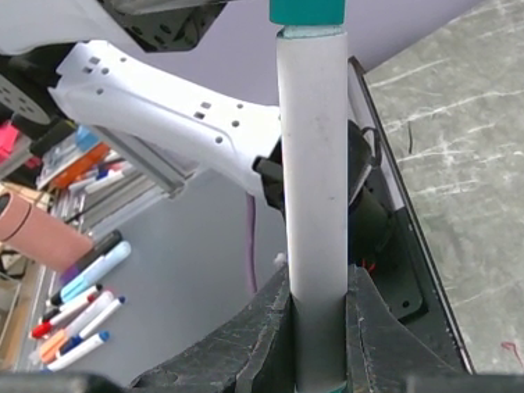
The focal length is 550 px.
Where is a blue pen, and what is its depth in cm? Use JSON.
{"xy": [116, 256], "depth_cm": 73.1}
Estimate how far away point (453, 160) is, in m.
0.53
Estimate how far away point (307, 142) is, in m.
0.10
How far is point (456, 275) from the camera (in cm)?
45.5
